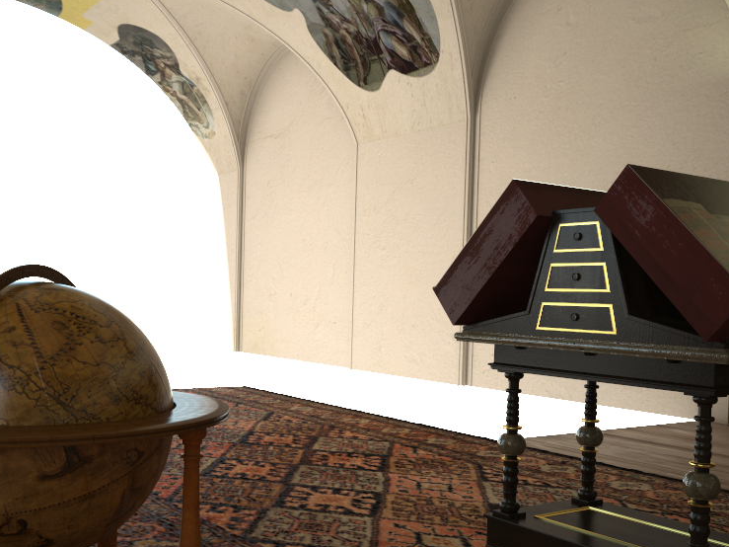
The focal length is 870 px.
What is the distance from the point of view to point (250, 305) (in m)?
19.9

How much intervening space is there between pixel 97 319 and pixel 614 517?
3182 mm

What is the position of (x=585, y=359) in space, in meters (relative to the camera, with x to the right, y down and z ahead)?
(1.07, 0.42, 4.21)

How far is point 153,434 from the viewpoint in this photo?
245 cm

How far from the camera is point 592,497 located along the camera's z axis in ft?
16.4

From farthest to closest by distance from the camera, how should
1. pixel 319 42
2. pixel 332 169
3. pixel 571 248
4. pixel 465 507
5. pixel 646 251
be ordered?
pixel 332 169 > pixel 319 42 > pixel 465 507 > pixel 571 248 > pixel 646 251

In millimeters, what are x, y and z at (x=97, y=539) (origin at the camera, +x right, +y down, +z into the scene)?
(-845, 839, 2722)

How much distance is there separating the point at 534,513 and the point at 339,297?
12.3 metres

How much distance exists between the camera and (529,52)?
13.0 meters

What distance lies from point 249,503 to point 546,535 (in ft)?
6.73

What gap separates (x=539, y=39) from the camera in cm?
1287

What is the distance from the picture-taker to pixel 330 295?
17.1m

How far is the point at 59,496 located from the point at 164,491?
3444 mm

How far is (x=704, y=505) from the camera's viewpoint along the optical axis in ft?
12.1

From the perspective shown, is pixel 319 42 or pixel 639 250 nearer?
pixel 639 250

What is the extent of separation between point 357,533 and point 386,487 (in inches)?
49.5

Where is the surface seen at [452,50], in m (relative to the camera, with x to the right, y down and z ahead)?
(1.34, -3.39, 13.61)

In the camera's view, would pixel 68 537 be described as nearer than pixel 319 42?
Yes

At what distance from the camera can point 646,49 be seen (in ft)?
37.1

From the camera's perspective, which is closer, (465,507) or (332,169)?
(465,507)

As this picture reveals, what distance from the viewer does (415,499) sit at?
575 centimetres

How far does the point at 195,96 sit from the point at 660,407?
1321 centimetres

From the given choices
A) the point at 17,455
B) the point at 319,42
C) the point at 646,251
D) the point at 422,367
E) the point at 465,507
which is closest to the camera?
the point at 17,455
